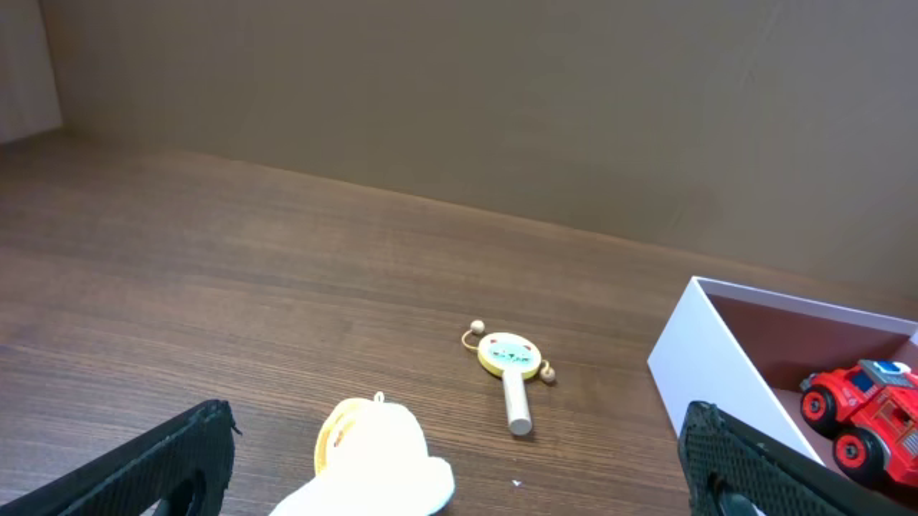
Q1. How should the TCP move, along its own three axes, to reach the wheel at (858, 457)?
A1. 27.8 cm right, 19.5 cm down and 15.9 cm forward.

Q2. What is the current distance between the fingertips and the red toy fire truck at (858, 402)?
A2. 38.6 cm.

